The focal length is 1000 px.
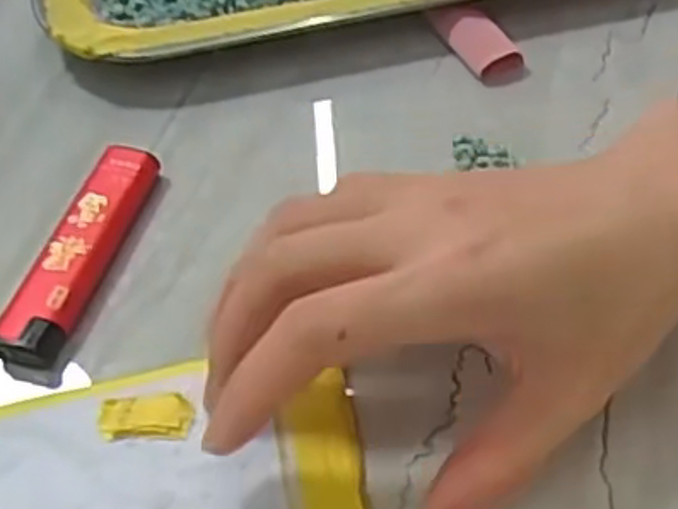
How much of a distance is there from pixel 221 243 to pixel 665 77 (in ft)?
0.577

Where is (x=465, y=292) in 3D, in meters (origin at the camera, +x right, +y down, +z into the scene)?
(0.030, 0.009, 0.237)

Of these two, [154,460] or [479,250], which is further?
[154,460]

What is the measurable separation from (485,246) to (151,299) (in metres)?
0.119

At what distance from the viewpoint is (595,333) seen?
24.7 centimetres

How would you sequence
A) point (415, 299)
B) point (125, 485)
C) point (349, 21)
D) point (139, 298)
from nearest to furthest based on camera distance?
point (415, 299), point (125, 485), point (139, 298), point (349, 21)

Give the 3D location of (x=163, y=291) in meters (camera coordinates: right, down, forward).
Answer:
(-0.053, 0.011, 0.316)

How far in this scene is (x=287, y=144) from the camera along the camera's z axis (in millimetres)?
354

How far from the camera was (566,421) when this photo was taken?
0.250 meters

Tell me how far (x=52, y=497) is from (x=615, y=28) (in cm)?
26.0

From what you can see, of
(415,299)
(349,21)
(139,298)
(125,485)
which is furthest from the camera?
(349,21)

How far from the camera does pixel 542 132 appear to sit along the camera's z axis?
0.348 metres

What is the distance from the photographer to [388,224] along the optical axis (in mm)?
258

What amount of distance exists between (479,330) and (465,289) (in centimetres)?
1.1

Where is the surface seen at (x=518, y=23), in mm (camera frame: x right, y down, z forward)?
(69, -89, 375)

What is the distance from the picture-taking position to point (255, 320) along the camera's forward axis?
0.261m

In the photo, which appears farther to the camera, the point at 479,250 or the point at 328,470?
the point at 328,470

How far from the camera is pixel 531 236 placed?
242 millimetres

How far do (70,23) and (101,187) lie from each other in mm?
71

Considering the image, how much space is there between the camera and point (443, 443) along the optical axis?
279mm

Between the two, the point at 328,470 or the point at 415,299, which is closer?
the point at 415,299

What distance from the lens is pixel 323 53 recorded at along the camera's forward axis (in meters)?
0.368

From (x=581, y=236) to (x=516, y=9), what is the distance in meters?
0.160
